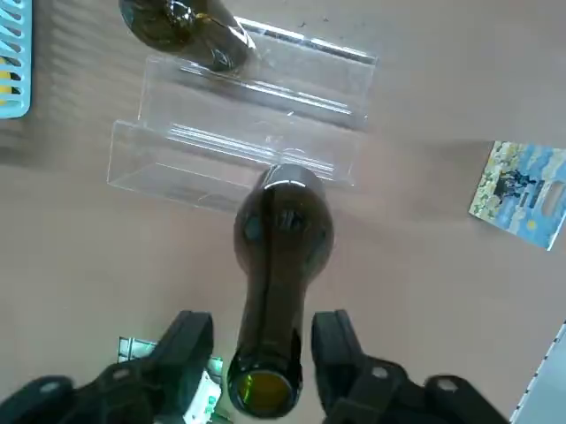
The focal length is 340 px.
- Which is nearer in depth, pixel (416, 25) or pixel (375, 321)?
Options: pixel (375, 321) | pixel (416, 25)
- pixel (416, 25)
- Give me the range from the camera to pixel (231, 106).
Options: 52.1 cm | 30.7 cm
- 52.1 cm
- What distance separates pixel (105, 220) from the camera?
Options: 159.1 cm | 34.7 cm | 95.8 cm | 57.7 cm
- 57.7 cm
